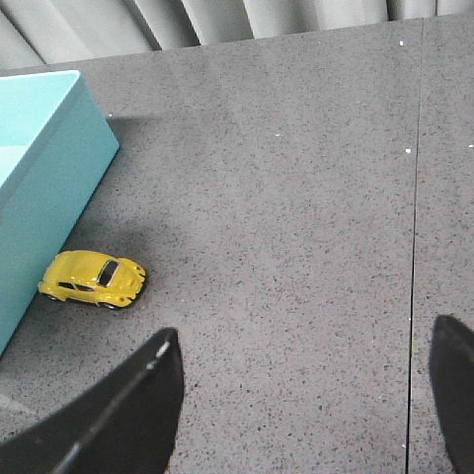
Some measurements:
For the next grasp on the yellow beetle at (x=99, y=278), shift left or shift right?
The answer is left.
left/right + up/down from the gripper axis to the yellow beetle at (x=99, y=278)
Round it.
It's 18cm left and 12cm down in the gripper's frame.
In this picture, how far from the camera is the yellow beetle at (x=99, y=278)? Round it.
Roughly 43cm from the viewpoint.
